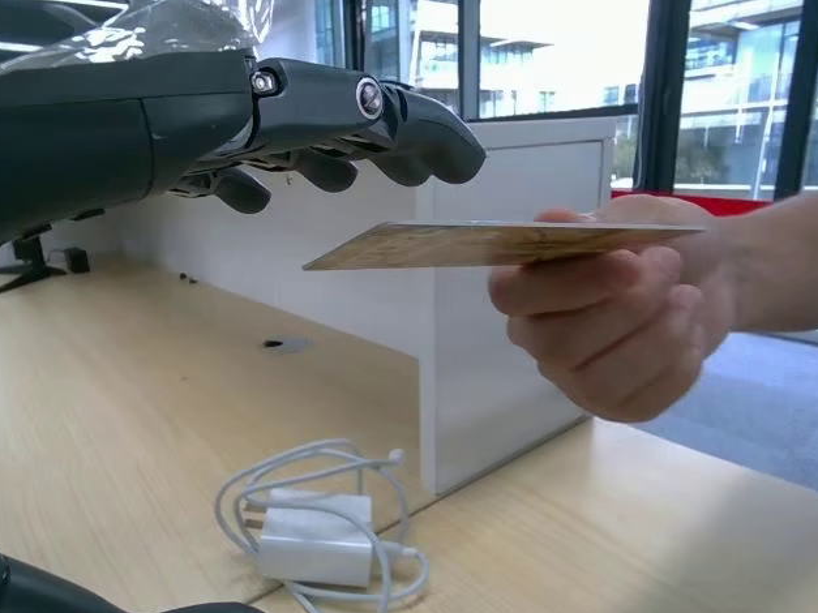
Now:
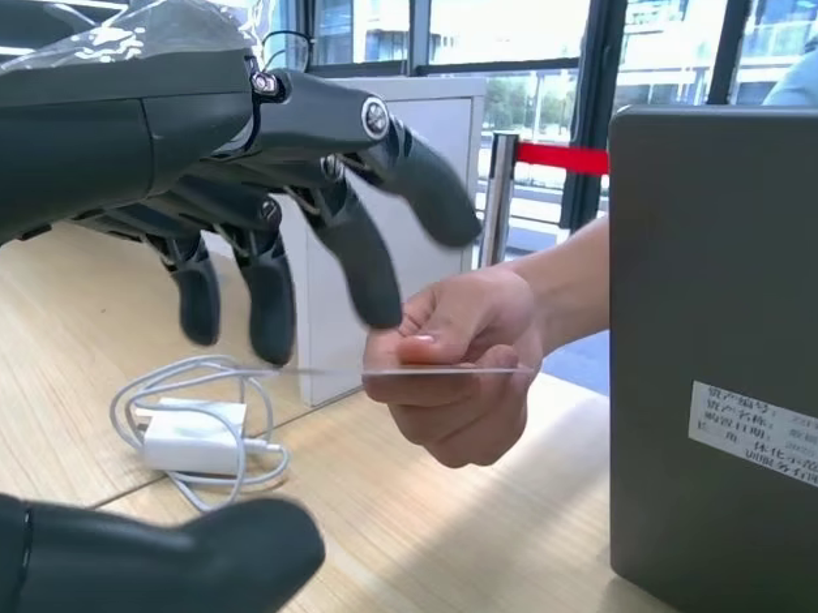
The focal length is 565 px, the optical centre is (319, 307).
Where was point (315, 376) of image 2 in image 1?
[439, 460]
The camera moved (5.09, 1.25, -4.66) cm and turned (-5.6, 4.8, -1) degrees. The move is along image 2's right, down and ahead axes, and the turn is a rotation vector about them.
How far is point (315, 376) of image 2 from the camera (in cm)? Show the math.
In image 1: (439, 460)
Lens distortion: small
With the camera's turn undone = (439, 460) rotated by (5.6, -4.8, 1) degrees = (386, 402)
Shift in x = 386 - 315 = 71 px
Pixels from centre = 386 - 319 = 67 px
Depth = (focal length × move right - pixels from centre × move ahead) / shift = (565 × 5.09 - 67 × (-4.66)) / 71 = (2875.85 - (-312.22)) / 71 = 3188.07 / 71 = 44.9 cm
